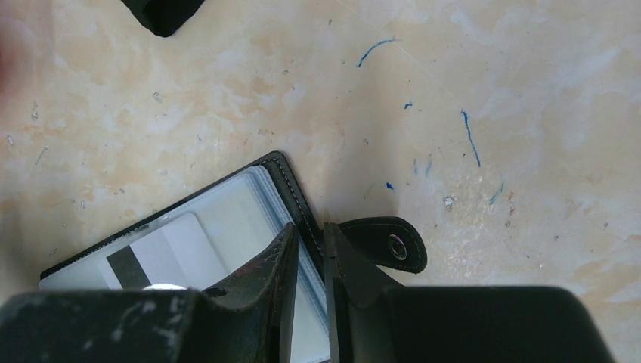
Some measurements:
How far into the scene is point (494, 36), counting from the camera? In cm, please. About 12.8 cm.
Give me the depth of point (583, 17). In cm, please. About 12.1 cm.
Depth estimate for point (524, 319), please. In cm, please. About 3.2 cm.
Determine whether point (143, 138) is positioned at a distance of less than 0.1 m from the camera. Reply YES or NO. NO.
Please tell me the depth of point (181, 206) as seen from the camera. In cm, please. About 16.6 cm.
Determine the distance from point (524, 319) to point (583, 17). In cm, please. About 14.2 cm.
